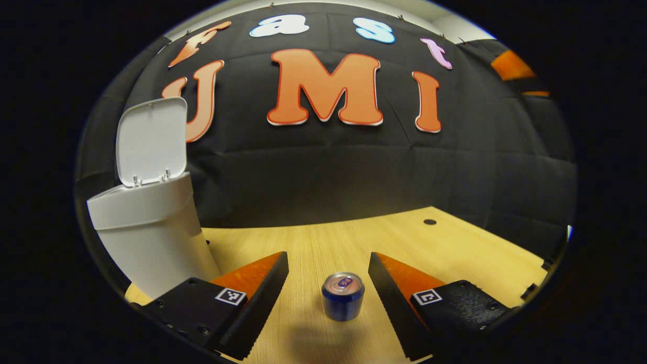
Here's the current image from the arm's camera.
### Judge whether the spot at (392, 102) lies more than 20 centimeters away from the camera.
yes

